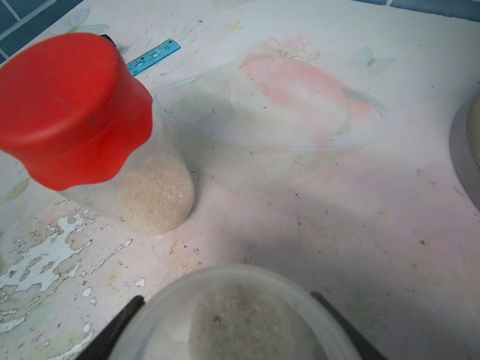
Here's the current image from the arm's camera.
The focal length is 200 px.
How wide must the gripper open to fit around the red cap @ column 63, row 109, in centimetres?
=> 6.6
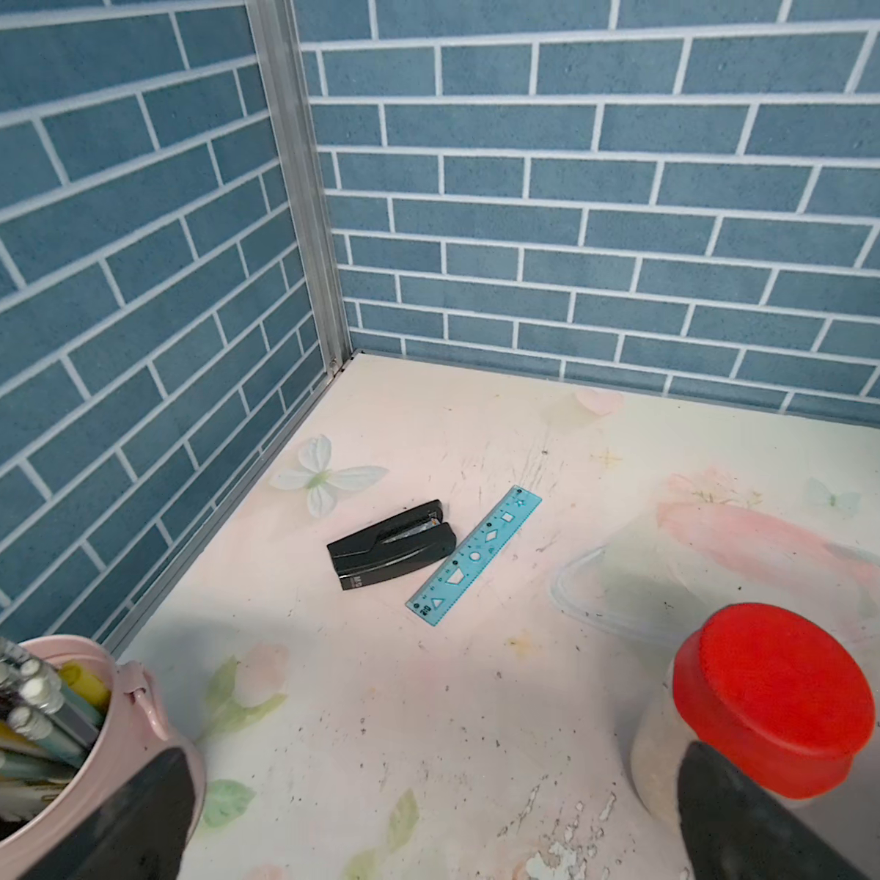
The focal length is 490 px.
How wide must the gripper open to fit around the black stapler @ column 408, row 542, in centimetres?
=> 4.3
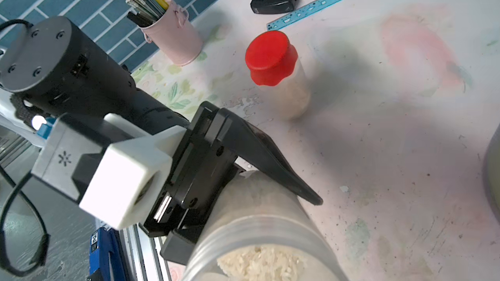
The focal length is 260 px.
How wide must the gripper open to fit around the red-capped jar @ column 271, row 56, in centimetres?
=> 6.8
